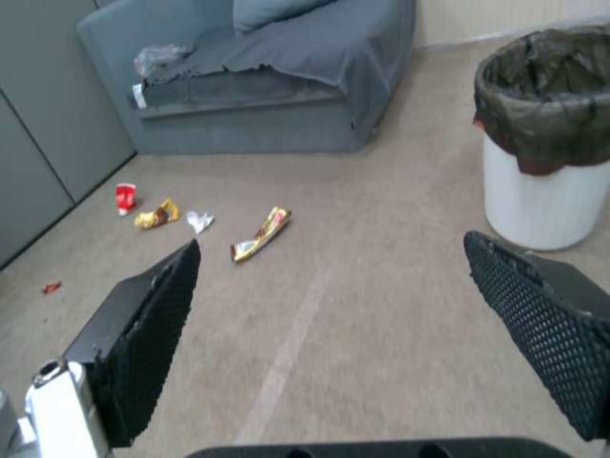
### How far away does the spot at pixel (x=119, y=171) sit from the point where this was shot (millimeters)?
1706 millimeters

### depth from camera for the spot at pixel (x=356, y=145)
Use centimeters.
108.0 centimeters

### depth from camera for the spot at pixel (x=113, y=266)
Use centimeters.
108.1 centimeters

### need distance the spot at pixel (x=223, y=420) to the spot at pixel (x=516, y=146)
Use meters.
0.632 meters

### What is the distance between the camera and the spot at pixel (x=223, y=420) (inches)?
22.0 inches

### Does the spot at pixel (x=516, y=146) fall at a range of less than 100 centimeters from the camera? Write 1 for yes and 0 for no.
1

